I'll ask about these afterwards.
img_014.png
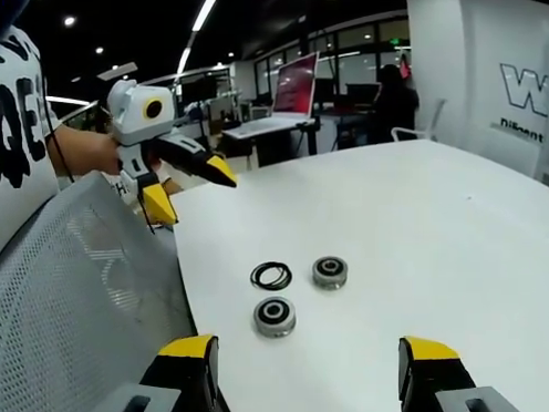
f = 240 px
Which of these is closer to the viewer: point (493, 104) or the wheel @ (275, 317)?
The wheel @ (275, 317).
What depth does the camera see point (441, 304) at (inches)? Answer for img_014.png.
8 inches.
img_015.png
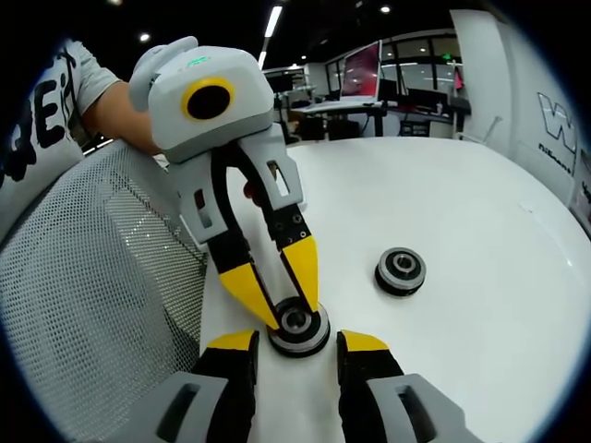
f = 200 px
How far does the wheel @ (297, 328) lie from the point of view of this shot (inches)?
4 inches.
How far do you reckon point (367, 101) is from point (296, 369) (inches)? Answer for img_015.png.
28 inches.
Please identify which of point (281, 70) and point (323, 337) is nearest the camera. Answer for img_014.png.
Point (323, 337).
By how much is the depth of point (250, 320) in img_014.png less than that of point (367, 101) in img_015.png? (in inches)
11 inches.
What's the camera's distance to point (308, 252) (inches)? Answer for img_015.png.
5 inches.
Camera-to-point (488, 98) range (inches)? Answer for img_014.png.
53 inches.
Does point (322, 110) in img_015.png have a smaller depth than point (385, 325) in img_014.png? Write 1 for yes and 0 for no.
0
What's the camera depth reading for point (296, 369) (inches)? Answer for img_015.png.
4 inches.
